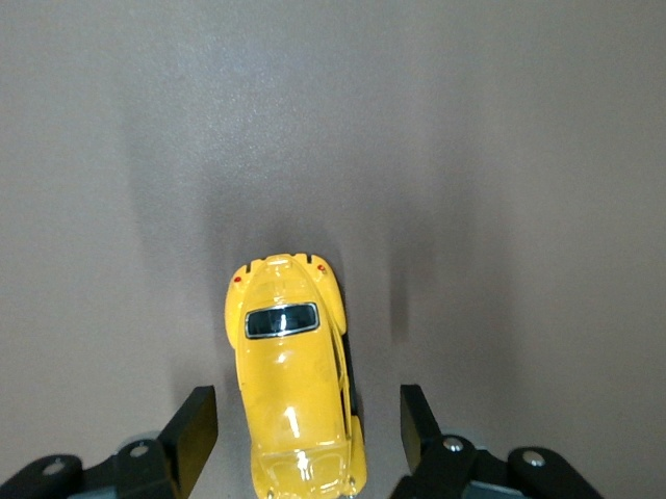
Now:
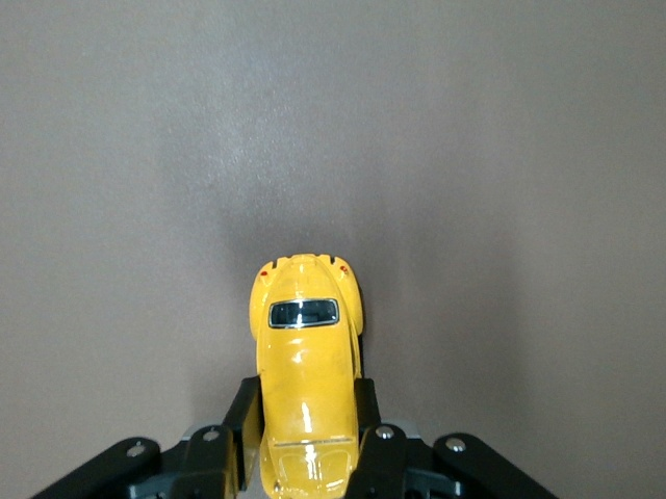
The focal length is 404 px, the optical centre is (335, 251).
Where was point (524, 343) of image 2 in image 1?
[520, 244]
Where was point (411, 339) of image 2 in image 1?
[402, 241]
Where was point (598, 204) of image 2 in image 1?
[598, 93]
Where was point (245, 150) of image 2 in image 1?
[216, 35]
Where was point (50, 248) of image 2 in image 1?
[4, 149]
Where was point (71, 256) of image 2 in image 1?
[29, 157]
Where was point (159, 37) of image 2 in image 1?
out of view
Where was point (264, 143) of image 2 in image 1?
[238, 28]
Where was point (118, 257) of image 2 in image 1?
[81, 157]
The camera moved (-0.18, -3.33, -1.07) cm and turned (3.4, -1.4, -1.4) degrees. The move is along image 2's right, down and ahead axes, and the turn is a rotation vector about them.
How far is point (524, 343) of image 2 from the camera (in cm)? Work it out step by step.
Same point in image 1: (520, 244)
Lens distortion: small
Without the rotation = (520, 244) rotated by (-3.4, 1.4, 1.4) degrees = (532, 273)
Shift in y = 273 − 343 = -70 px
Pixels from centre = 273 − 251 = 22 px
Depth = (focal length × move down − pixels from centre × move ahead) ÷ shift = (404 × (-3.33) − 22 × (-1.07)) ÷ (-70) = (-1345.32 − (-23.54)) ÷ (-70) = -1321.78 ÷ (-70) = 18.9 cm
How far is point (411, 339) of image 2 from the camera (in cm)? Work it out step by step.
Same point in image 1: (402, 241)
Lens distortion: small
Without the rotation = (402, 241) rotated by (-3.4, 1.4, 1.4) degrees = (412, 267)
Shift in y = 267 − 339 = -72 px
Pixels from centre = 267 − 251 = 16 px
Depth = (focal length × move down − pixels from centre × move ahead) ÷ shift = (404 × (-3.33) − 16 × (-1.07)) ÷ (-72) = (-1345.32 − (-17.12)) ÷ (-72) = -1328.2 ÷ (-72) = 18.4 cm
